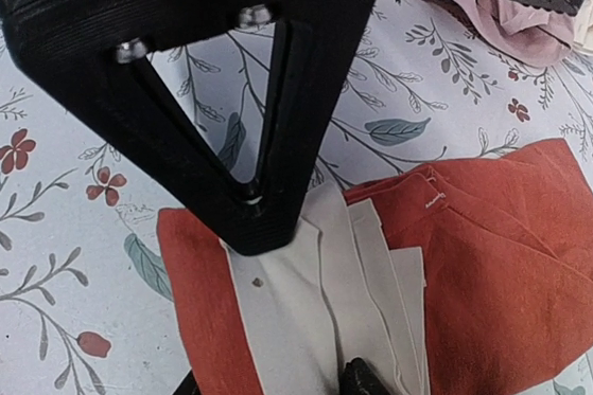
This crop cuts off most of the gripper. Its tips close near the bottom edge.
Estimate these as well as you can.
How much more must the gripper move forward for its fingers to be level with the red fabric @ column 508, row 231? Measure in cm. -> 3.4
Is the red fabric @ column 508, row 231 on the left or right of the gripper as seen in the photo? -> right
